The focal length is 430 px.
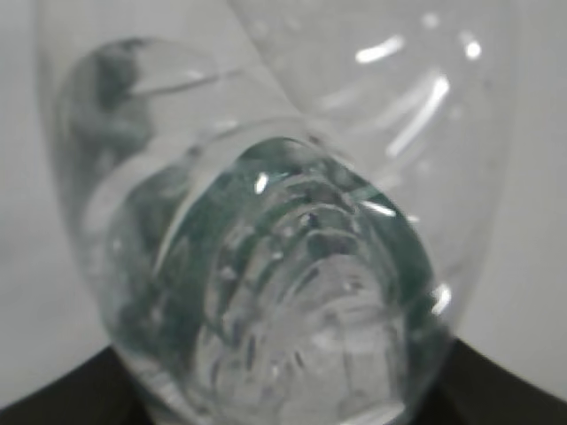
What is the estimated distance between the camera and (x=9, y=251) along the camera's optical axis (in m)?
0.211

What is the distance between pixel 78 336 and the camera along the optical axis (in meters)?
0.215

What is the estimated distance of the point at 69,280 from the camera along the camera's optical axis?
225 mm

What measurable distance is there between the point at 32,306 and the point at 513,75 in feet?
1.267

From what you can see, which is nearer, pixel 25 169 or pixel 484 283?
pixel 25 169

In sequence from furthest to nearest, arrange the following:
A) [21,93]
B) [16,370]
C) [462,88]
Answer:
[462,88], [21,93], [16,370]

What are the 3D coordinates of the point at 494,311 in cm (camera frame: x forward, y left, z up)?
(45.7, -21.8, -11.9)

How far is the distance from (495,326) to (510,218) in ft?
0.408

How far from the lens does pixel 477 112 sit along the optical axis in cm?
38.3

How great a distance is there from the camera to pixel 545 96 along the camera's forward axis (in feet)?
1.207

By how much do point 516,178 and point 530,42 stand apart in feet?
0.388

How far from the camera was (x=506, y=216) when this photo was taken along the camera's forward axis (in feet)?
1.374

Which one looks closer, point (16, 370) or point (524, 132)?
point (16, 370)

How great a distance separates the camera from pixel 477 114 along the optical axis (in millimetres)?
383

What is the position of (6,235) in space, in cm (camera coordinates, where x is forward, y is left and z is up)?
(21.3, 13.6, -1.9)

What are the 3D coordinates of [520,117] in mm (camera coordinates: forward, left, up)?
(382, -205, 69)

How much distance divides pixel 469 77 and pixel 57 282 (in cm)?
35.1

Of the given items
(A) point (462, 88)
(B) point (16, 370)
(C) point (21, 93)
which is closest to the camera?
(B) point (16, 370)

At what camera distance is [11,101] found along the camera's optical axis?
24.9cm

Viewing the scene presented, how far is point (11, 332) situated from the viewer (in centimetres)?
19.4

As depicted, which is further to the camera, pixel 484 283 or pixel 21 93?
pixel 484 283

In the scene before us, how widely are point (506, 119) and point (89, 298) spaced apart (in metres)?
0.356
